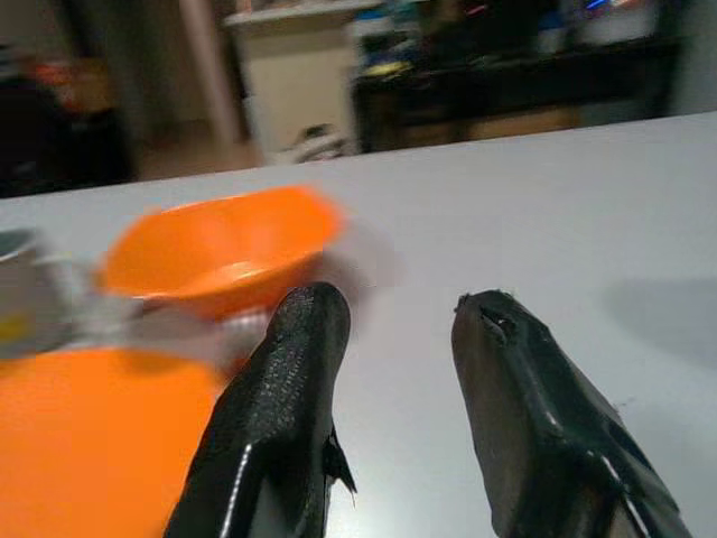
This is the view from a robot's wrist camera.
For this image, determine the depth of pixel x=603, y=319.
30.5 cm.
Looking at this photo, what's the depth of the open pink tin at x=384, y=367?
I can't see the open pink tin here.
